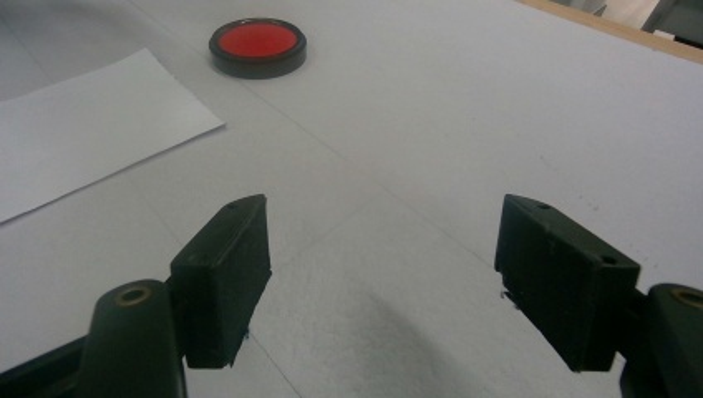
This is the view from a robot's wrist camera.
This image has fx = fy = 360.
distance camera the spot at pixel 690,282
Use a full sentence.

Measured from the camera, the spot at pixel 690,282 is 15.6 centimeters away.

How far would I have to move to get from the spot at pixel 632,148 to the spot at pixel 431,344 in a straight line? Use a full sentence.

From the spot at pixel 632,148 to the spot at pixel 431,344 it is 18.5 centimeters.

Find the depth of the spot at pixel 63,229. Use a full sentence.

The spot at pixel 63,229 is at a depth of 15.7 centimeters.

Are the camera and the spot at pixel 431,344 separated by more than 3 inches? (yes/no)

Yes

